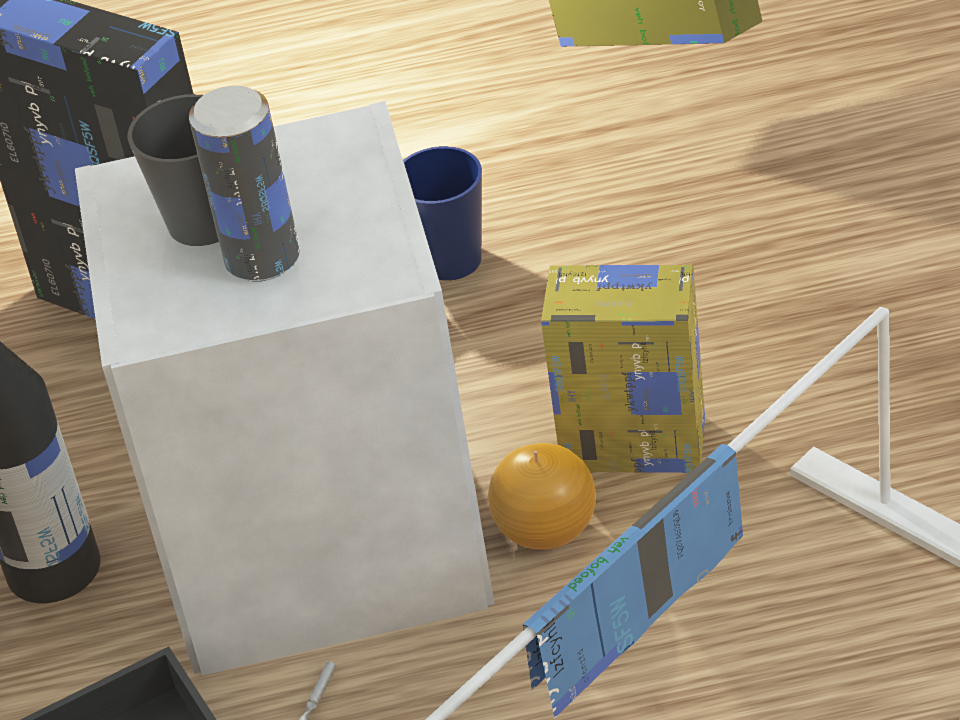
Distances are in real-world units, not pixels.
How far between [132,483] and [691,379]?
18.61 inches

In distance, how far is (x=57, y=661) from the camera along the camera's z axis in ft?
6.331

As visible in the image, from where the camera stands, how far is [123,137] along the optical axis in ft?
6.610

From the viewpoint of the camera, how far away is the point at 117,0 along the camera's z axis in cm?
257.5

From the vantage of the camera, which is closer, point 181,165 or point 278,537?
point 181,165

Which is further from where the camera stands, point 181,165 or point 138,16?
point 138,16

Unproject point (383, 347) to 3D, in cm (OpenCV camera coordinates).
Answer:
(-6.6, -0.9, 172.2)

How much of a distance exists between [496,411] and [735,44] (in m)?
0.525

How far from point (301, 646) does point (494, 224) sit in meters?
0.503

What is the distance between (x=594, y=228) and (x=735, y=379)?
233 mm

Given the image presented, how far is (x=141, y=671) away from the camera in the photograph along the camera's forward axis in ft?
6.118

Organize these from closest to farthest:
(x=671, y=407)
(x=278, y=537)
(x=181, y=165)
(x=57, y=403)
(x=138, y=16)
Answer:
(x=181, y=165)
(x=278, y=537)
(x=671, y=407)
(x=57, y=403)
(x=138, y=16)

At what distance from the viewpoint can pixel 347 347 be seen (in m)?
1.716

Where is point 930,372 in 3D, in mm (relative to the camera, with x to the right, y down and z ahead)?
(365, 10, 2048)

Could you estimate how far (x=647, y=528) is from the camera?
5.480 ft

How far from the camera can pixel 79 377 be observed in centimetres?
216.3

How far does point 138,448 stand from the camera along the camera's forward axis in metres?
1.738

